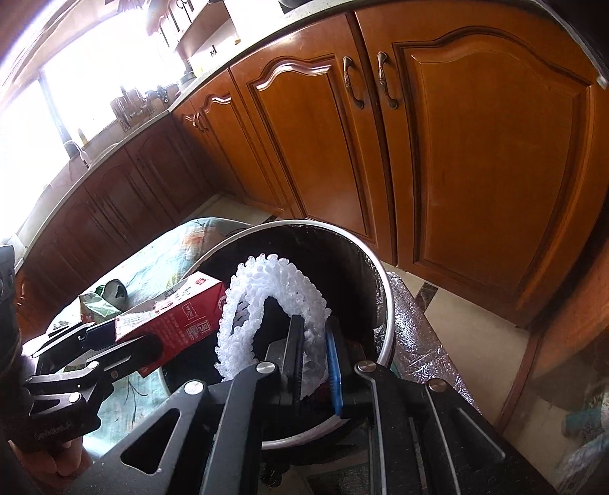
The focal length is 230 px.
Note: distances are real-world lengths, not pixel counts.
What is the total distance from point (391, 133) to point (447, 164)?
125 millimetres

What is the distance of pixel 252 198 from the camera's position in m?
1.149

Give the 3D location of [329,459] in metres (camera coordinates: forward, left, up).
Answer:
(0.150, -0.018, -0.173)

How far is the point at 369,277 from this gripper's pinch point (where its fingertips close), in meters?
0.077

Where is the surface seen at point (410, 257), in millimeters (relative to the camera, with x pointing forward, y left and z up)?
(626, -292, 10)

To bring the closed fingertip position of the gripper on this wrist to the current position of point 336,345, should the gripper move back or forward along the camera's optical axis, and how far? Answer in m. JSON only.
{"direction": "back", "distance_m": 0.035}

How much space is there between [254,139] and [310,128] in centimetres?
29.3

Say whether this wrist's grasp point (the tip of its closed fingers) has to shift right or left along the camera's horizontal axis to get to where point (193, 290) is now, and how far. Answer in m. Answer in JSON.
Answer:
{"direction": "left", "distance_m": 0.082}

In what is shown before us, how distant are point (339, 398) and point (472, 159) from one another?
16.83 inches

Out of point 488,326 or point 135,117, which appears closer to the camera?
point 488,326

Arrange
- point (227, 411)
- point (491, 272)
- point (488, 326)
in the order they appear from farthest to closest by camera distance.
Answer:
point (488, 326), point (491, 272), point (227, 411)

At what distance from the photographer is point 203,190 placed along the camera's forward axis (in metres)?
1.469

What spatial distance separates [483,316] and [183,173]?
1.717 metres

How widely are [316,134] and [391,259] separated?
423 millimetres

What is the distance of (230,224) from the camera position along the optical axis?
1.341 ft

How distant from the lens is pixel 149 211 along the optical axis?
4.132 ft

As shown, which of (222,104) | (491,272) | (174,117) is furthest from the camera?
(174,117)

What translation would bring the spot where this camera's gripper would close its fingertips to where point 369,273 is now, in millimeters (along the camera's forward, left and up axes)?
(55, -47, 27)

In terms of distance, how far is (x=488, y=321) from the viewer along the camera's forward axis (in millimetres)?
505

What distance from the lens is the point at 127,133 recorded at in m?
1.144

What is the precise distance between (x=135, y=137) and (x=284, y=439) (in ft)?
5.276

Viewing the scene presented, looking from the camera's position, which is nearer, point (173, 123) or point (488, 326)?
point (488, 326)

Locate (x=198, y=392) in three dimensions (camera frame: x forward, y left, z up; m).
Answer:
(0.061, 0.036, -0.043)

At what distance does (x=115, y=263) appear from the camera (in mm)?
1184

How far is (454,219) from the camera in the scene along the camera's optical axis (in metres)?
0.430

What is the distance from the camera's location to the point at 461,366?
1.543 feet
